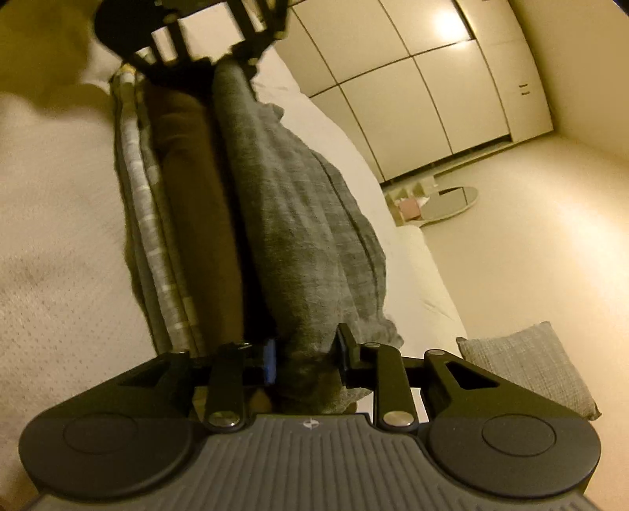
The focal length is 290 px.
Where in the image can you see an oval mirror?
(452, 204)

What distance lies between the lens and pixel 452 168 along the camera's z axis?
7.379 ft

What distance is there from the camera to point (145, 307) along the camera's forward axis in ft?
0.415

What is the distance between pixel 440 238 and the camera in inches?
64.01

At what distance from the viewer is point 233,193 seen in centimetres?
14.5

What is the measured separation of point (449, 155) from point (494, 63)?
39.67 inches

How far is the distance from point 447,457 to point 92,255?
14.8 cm

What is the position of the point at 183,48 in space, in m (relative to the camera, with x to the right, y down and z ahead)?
(-0.088, -0.150, 0.144)

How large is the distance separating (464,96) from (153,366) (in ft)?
8.684

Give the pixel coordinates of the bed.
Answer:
(59, 220)

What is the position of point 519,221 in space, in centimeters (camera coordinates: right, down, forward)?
(123.3, -26.0, 136.6)

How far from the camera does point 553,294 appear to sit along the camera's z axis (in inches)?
36.06

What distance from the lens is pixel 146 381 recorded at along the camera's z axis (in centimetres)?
6.9

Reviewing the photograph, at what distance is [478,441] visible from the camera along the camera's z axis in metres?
0.043

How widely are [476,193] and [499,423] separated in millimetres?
2174

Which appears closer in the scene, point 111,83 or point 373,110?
point 111,83

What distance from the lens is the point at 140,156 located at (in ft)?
0.452

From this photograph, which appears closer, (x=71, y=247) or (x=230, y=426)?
(x=230, y=426)
